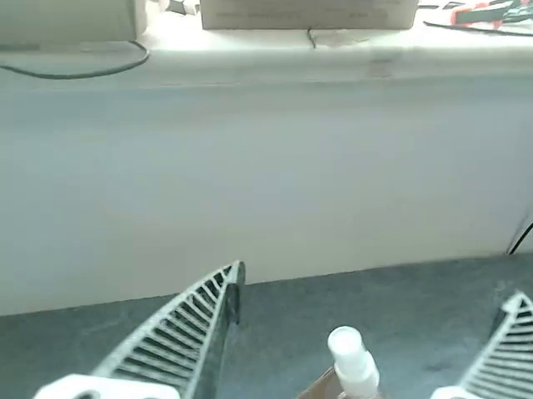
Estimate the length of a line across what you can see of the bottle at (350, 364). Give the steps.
Actual span ≈ 2.2 cm
Edges: (334, 368), (373, 359)
Span in the image = √((373 − 334)² + (368 − 359)²) = 40 px
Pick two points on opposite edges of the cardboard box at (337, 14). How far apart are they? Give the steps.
Actual span ≈ 18.1 cm
Edges: (201, 14), (414, 14)
Span in the image = 414 − 201 = 213 px
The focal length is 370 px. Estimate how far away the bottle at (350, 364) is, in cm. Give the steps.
Distance = focal length × actual span / span in the image = 370 × 2.2 / 40 = 20.4 cm
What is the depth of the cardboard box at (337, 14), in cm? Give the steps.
Distance = focal length × actual span / span in the image = 370 × 18.1 / 213 = 31.4 cm
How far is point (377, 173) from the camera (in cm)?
37.6
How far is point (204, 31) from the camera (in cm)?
30.9
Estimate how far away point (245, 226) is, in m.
0.39
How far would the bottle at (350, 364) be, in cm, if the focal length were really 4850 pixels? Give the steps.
Distance = focal length × actual span / span in the image = 4850 × 2.2 / 40 = 266.8 cm
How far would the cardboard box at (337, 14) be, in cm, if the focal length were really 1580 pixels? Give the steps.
Distance = focal length × actual span / span in the image = 1580 × 18.1 / 213 = 134.3 cm
